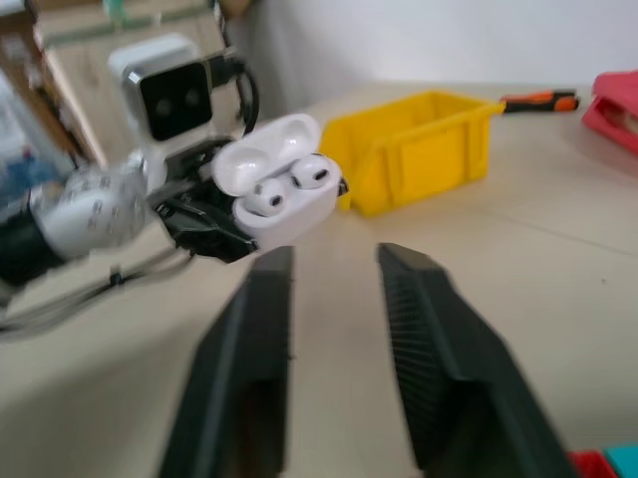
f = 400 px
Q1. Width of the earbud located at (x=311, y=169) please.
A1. Approximately 1.8 centimetres.

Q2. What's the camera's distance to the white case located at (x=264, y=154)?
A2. Approximately 17.4 centimetres.

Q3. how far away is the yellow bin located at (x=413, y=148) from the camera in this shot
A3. Approximately 37.3 centimetres.

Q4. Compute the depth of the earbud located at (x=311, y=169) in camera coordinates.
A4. Approximately 18.0 centimetres.

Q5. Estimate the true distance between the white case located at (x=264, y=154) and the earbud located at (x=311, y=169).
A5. Approximately 2.2 centimetres.

